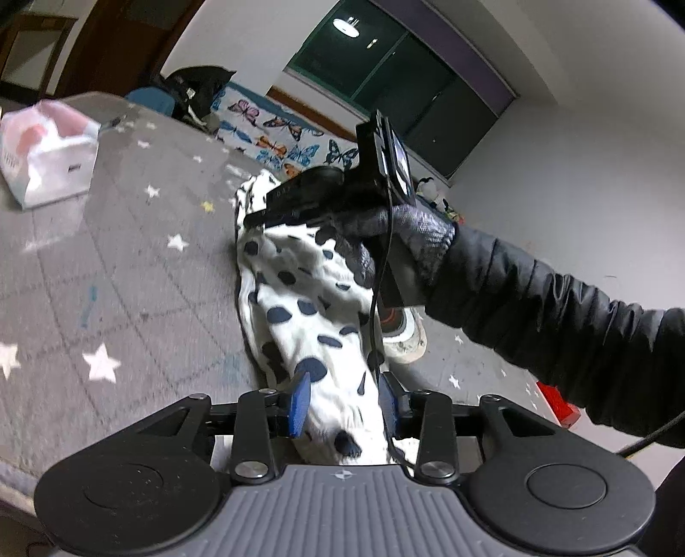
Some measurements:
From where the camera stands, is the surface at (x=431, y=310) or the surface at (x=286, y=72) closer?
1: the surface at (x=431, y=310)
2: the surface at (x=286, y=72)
1
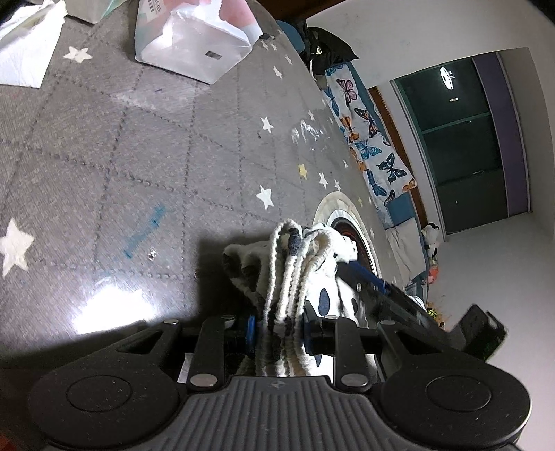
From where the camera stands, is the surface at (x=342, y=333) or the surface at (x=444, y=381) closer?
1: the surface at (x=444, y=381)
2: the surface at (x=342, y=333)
1
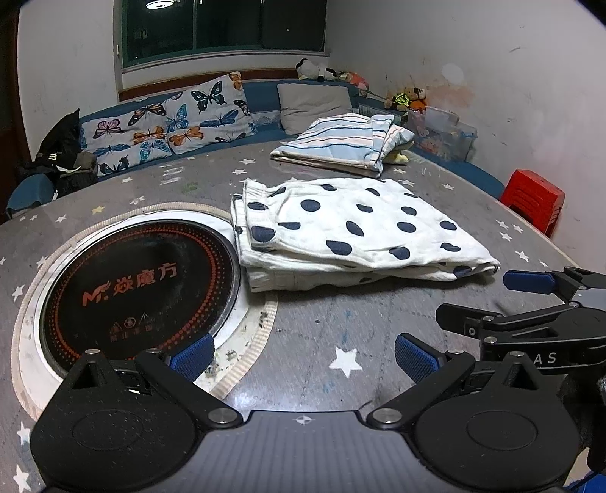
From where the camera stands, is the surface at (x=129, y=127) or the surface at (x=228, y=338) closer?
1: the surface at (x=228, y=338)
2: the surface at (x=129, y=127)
1
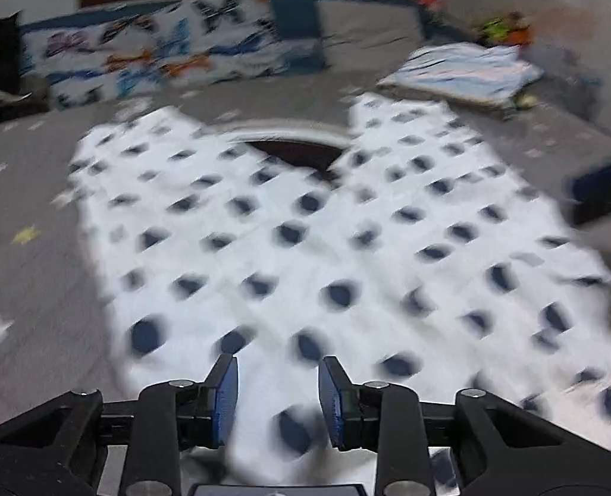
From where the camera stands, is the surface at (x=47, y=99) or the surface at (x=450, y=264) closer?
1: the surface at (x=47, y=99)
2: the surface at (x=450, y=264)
2
